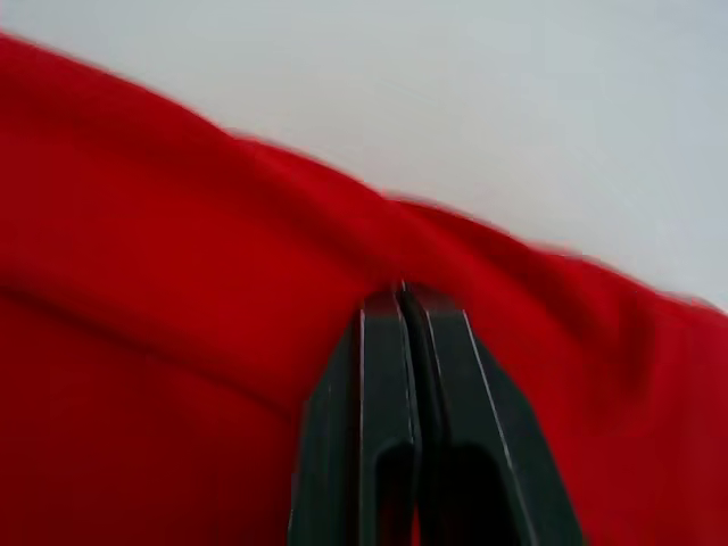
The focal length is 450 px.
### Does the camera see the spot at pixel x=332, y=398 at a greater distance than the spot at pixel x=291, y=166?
no

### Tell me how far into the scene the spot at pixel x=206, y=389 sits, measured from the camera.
roughly 7.9 cm

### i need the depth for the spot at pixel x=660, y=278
roughly 11.6 cm

